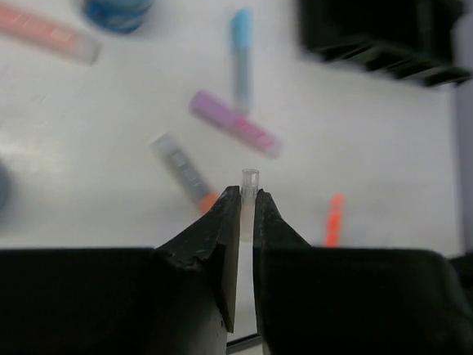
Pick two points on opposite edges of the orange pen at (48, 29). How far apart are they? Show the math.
True span ~ 2.5 cm
Edges: (41, 48), (52, 20)
Apparent span = sqrt((52 - 41)**2 + (48 - 20)**2) = 30 px
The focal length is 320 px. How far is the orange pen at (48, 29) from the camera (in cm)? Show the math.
Depth = focal length * true span / apparent span = 320 * 2.5 / 30 = 26.7 cm
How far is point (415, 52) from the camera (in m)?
0.42
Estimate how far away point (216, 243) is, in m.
0.08
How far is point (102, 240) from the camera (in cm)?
27.5
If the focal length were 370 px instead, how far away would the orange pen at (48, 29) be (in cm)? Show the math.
Depth = focal length * true span / apparent span = 370 * 2.5 / 30 = 30.8 cm
